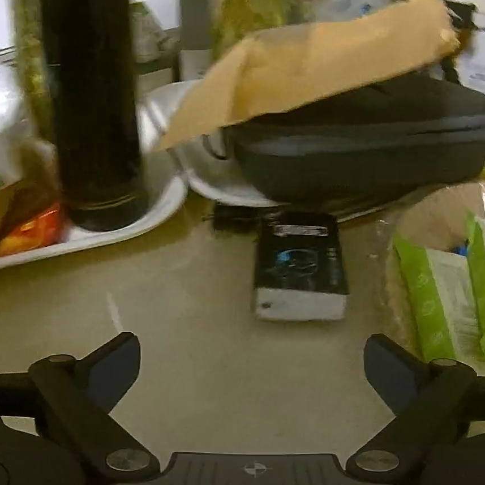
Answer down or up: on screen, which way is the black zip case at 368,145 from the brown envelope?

down

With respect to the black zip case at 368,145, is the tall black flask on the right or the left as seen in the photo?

left

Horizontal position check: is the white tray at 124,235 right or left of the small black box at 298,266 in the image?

left

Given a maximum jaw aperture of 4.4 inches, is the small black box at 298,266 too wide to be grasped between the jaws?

no

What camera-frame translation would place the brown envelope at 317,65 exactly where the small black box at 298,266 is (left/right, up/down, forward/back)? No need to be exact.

1 inch left, 5 inches down, 1 inch back

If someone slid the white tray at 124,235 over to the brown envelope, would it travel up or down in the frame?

up

